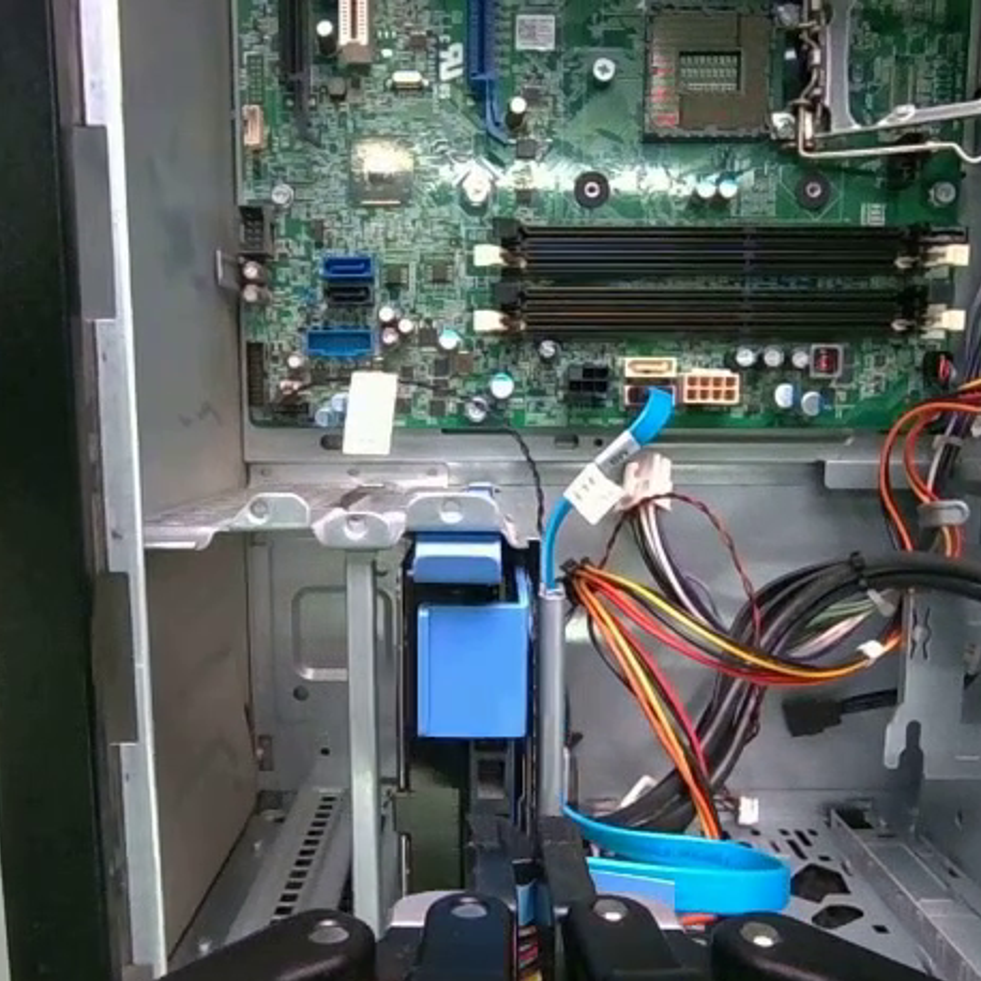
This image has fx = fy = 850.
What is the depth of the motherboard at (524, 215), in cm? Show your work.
True span ≈ 24.4 cm
Edge pixels: (240, 215), (956, 215)
Span in the image = 956 - 240 = 716 px
Distance from the camera = focal length × true span / span in the image = 850 × 24.4 / 716 = 29.0 cm
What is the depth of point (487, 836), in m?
0.165
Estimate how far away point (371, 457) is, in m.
0.306
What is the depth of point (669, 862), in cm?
20.9
